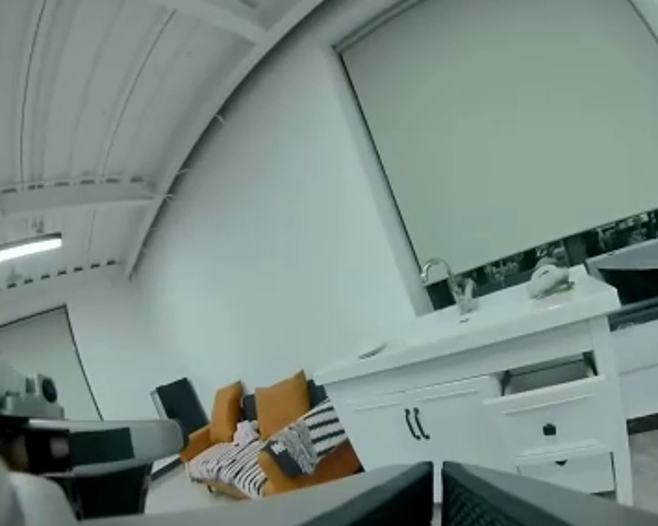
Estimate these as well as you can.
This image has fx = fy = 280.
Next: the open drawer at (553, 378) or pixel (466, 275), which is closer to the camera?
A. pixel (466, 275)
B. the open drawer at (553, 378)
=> B
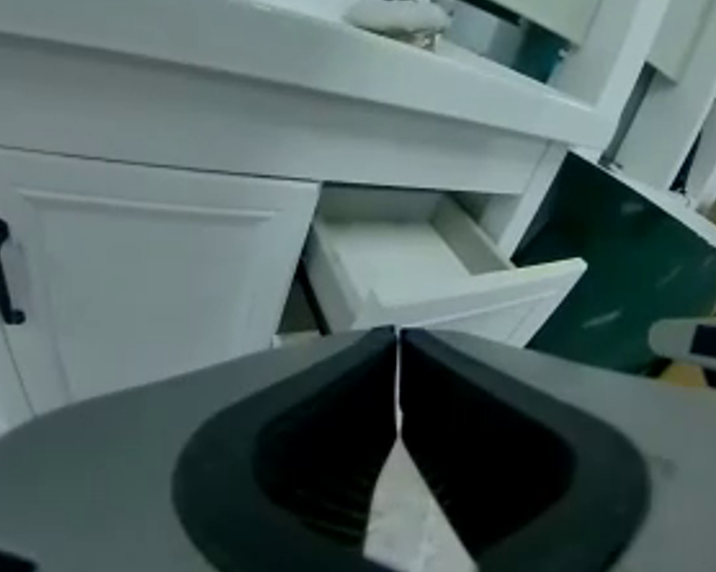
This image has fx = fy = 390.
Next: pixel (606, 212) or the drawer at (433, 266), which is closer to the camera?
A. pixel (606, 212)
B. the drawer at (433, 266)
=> B
